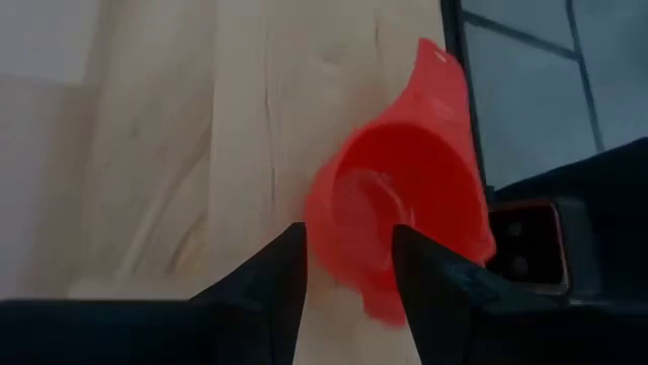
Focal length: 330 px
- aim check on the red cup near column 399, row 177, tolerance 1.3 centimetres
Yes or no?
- No.
